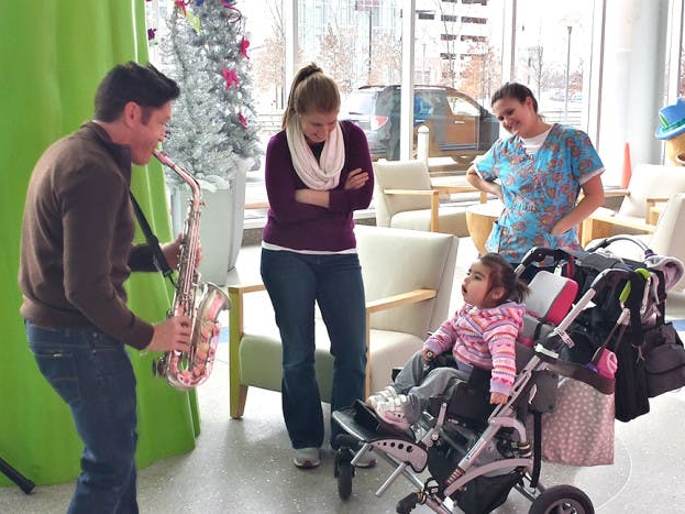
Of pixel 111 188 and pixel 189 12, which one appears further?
pixel 189 12

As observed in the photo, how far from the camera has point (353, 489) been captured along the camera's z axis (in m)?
3.39

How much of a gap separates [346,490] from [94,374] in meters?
1.33

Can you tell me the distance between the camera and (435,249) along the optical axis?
3.98 metres

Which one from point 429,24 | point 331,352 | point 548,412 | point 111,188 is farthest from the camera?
point 429,24

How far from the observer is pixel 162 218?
145 inches

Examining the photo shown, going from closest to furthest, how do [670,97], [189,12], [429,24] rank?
[189,12], [429,24], [670,97]

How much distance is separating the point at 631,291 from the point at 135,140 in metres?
1.59

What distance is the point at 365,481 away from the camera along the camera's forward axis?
136 inches

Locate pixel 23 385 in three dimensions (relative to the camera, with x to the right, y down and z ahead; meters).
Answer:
(-1.21, 0.49, 3.37)

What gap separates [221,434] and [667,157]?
723cm

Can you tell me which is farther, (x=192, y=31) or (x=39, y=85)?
(x=192, y=31)

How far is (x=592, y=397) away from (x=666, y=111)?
24.3ft

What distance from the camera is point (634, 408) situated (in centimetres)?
294

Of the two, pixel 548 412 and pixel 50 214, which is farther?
pixel 548 412

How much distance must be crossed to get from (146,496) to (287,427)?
619mm

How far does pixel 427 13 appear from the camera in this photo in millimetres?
10271

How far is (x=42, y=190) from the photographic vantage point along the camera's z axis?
2.09 meters

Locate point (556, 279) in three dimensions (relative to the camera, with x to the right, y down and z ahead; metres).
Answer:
(0.72, 0.07, 3.02)

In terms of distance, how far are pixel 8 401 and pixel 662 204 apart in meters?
5.99

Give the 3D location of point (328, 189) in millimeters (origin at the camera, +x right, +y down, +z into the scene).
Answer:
(-53, -249, 3314)

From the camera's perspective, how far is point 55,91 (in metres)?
3.22

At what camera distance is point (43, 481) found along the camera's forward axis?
11.2 feet
